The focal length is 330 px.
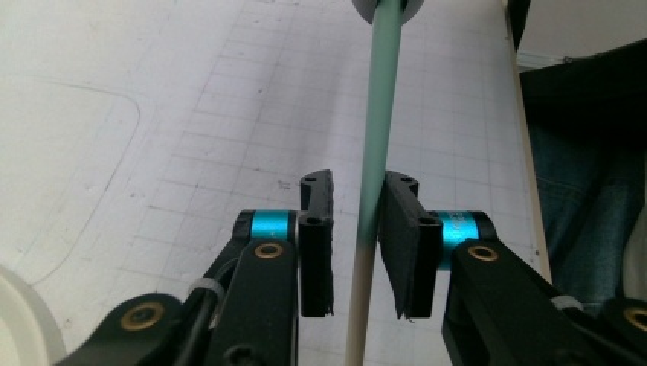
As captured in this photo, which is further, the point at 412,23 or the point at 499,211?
the point at 412,23

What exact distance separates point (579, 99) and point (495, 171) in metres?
0.15

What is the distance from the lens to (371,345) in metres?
0.17

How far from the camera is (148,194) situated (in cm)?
20.8

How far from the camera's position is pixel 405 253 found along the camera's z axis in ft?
0.26

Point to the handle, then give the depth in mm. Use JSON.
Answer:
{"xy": [376, 183], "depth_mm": 96}

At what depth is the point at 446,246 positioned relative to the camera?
0.08m

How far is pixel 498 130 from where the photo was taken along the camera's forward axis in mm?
243

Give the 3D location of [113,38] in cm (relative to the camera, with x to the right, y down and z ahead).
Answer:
(-17.4, -11.9, 27.3)

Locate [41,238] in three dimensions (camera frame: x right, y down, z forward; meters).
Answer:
(-0.165, 0.034, 0.192)

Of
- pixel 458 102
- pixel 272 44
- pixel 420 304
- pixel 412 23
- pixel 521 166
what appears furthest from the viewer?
pixel 412 23

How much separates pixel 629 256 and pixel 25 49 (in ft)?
1.67

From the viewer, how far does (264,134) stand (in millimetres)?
233

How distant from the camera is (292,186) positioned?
0.21 meters

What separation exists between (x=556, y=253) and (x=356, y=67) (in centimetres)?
24.5

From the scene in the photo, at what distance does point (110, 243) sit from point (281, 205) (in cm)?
10.2

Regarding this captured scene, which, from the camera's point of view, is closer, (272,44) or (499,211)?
(499,211)

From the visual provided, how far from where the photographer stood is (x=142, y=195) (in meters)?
0.21
